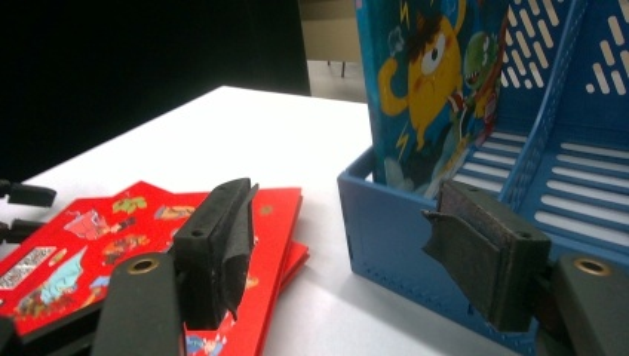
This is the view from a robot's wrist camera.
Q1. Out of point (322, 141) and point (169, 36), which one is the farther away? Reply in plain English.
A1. Point (169, 36), by depth.

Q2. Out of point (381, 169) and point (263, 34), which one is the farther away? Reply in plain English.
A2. Point (263, 34), by depth.

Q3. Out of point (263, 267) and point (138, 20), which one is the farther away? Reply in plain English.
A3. Point (138, 20), by depth.

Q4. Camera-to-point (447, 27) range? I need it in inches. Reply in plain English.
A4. 8.9 in.

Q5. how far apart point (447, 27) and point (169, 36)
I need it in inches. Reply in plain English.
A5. approx 48.7 in

